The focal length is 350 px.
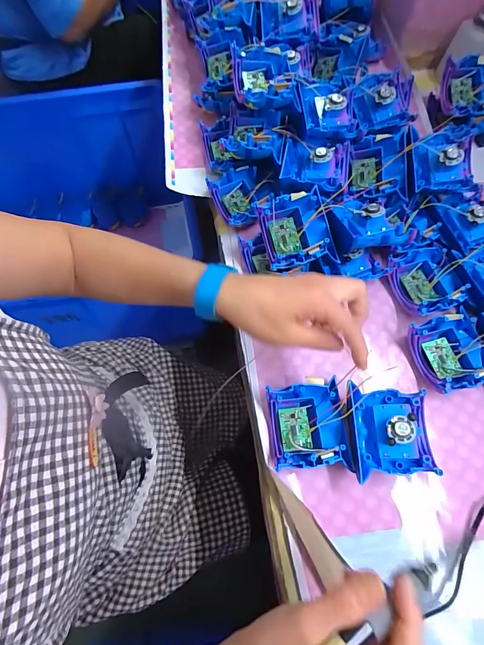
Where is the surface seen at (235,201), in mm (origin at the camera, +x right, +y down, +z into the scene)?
(-8, -164, 473)

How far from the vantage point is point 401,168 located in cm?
45.2

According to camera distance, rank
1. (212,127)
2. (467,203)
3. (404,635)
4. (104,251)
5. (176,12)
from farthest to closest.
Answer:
(176,12) > (212,127) > (467,203) > (104,251) > (404,635)

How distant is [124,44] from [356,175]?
33.39 inches

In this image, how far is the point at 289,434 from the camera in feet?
1.188

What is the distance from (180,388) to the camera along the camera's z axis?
59.8cm

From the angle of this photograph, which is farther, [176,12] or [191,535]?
[176,12]

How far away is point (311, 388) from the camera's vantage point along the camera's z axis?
368 mm

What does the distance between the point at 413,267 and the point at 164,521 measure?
0.468m

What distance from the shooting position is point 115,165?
925mm

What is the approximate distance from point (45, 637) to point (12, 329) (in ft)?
0.697

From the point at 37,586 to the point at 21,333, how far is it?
0.558 ft

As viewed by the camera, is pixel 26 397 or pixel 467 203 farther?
pixel 467 203

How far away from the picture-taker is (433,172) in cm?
44.7

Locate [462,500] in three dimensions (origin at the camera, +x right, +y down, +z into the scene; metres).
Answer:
(0.222, 0.179, 0.352)

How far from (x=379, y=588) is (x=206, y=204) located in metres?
0.964

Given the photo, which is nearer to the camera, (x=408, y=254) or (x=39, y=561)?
(x=39, y=561)

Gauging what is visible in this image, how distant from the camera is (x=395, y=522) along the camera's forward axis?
346 mm

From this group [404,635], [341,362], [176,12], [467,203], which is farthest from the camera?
[176,12]

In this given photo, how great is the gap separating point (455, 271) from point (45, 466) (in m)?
0.463

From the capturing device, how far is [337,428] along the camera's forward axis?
0.360 metres

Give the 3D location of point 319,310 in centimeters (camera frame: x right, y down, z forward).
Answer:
(6.2, -1.0, 28.3)

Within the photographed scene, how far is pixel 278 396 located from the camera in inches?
14.55
